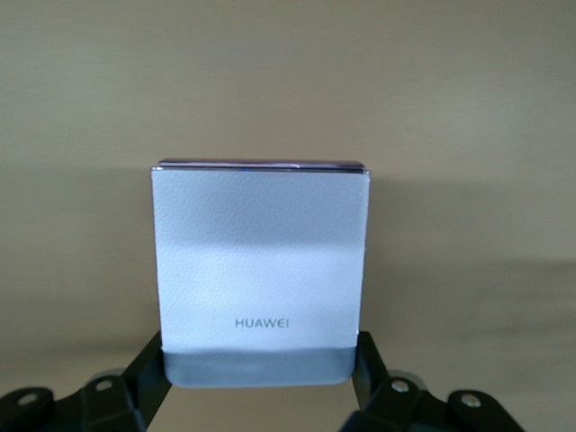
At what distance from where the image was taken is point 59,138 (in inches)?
7.00

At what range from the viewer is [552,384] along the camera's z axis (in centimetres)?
26.1

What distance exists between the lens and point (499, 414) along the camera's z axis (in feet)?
0.310

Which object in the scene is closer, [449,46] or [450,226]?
[449,46]

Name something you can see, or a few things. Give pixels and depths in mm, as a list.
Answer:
- phone (261, 261): 130 mm

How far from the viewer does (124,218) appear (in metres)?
0.190

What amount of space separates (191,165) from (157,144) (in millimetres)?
73

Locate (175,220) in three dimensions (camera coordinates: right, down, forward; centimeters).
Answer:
(-4.2, 0.1, 12.6)

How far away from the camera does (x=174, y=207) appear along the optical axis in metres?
0.125

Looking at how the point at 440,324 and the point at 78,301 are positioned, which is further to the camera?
the point at 440,324

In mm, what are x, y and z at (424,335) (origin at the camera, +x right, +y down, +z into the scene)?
(91, 80, 234)

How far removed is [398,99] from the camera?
0.200m

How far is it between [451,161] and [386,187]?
0.044 meters

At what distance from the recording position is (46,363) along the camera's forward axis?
7.86 inches

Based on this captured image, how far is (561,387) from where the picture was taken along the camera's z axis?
26.2 centimetres

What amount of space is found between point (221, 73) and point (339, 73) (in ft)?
0.211

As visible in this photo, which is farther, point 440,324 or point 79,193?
point 440,324
